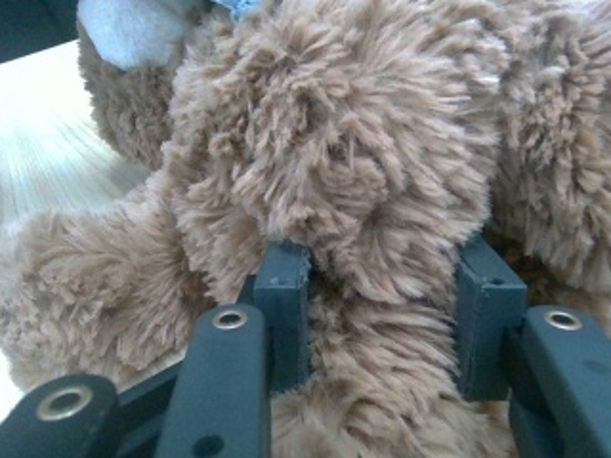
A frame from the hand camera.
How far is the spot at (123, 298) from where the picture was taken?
10.9 cm

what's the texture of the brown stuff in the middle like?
shaggy, tufted fur

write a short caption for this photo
a robot gripper closes in on a fluffy brown stuffed toy lying on a pale surface.

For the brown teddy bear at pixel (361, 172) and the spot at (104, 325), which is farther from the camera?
the spot at (104, 325)

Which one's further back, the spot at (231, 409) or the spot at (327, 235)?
the spot at (327, 235)

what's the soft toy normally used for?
cuddling and playing

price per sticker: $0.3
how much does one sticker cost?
one sticker costs $0.3.

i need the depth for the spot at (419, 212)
7.8 cm

